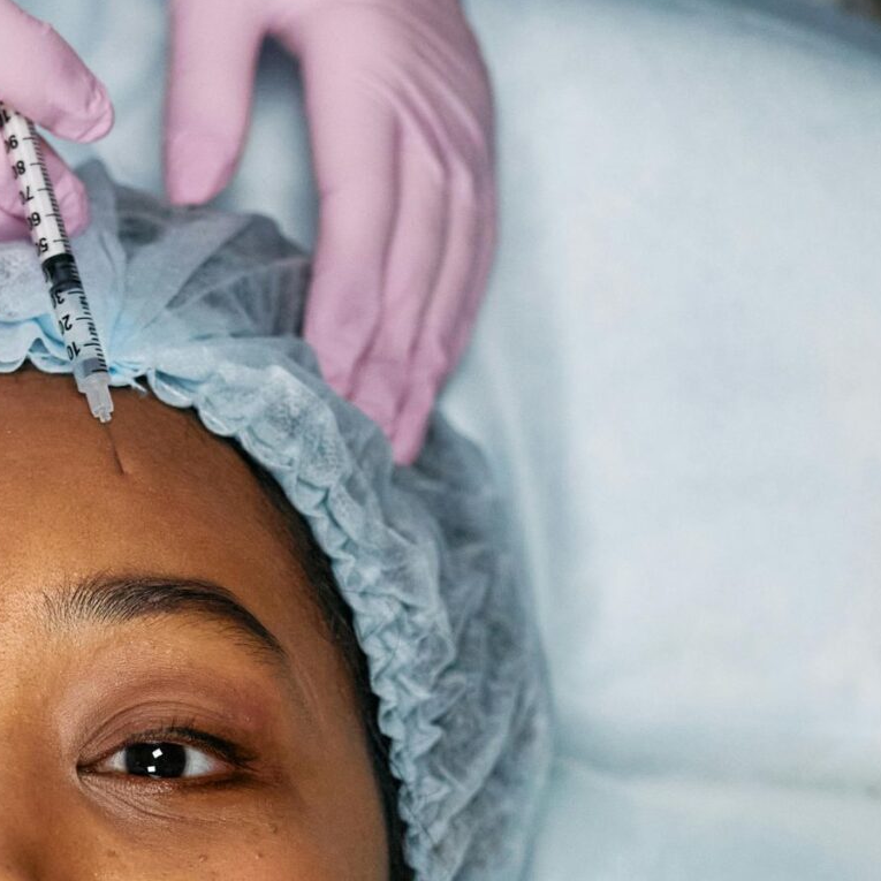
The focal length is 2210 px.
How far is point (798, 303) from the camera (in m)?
0.523
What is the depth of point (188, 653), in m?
0.400
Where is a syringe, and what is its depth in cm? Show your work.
Location: (58, 259)
Endpoints: (0, 101), (107, 423)
Size in pixels = sqrt((107 - 0)^2 + (423 - 101)^2) = 339 px
Actual size ≈ 6.3 cm
Distance from the camera = focal length * actual size / size in pixels = 2210 * 6.3 / 339 = 41.1 cm
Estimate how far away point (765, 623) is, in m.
0.510
